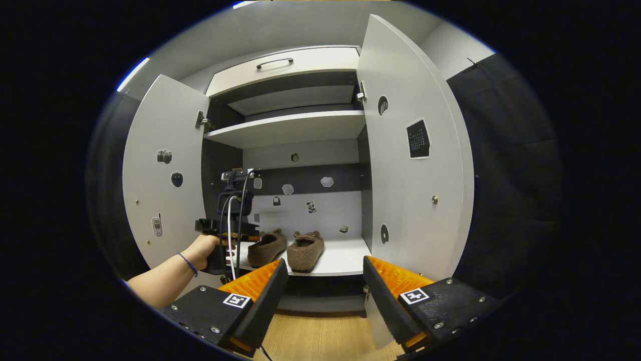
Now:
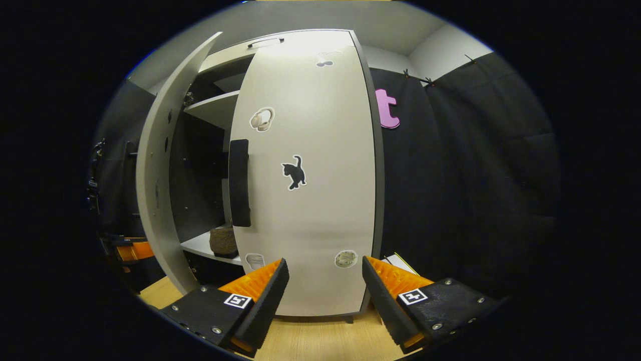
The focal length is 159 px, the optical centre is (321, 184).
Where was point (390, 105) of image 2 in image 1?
hidden
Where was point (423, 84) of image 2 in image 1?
hidden
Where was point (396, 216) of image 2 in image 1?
hidden
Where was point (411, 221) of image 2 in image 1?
hidden
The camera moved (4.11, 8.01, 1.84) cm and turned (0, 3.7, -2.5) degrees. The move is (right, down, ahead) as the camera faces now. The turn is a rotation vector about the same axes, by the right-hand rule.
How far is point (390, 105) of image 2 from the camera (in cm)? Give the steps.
Same point in image 1: hidden, so can't triangulate
Depth by eye ≈ 68.7 cm
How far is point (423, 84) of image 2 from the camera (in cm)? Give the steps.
Same point in image 1: hidden, so can't triangulate
Depth by eye ≈ 67.9 cm
